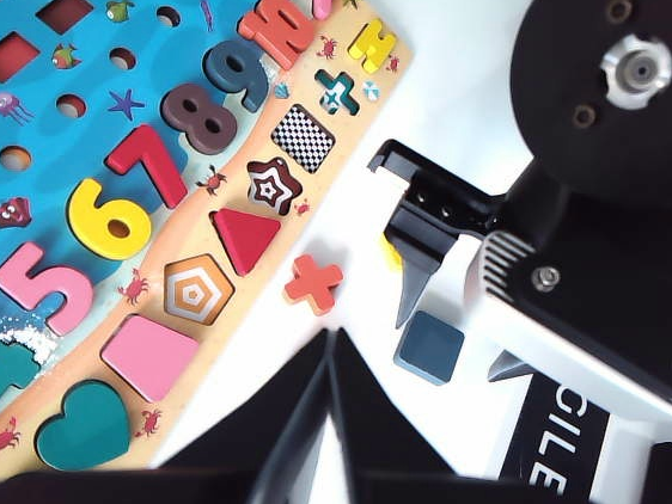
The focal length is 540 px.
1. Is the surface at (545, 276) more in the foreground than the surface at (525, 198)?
Yes.
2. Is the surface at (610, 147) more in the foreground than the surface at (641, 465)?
Yes.
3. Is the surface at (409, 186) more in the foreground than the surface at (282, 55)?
Yes.
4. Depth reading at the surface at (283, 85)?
398 millimeters, roughly.
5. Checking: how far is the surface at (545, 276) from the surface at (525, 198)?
Roughly 64 millimeters in a straight line.
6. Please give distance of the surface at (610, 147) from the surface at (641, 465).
Estimated: 397 millimeters.
